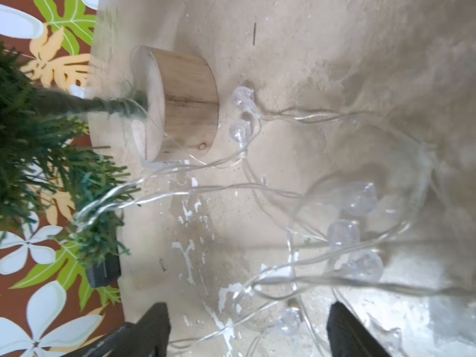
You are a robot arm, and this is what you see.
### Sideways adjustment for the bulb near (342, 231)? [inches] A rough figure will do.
2 inches right.

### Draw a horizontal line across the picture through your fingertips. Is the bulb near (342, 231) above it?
Yes.

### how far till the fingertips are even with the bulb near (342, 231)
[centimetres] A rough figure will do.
5 centimetres.

